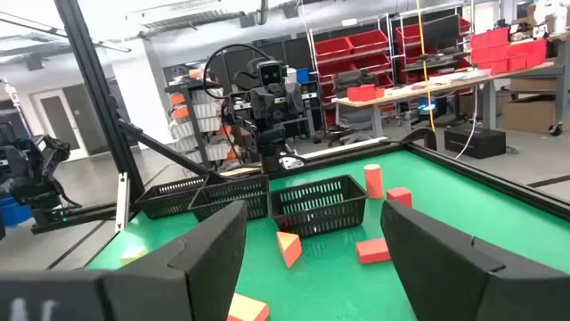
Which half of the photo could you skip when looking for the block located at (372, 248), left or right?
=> Left.
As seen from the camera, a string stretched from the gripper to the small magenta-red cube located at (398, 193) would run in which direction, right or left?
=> Right.
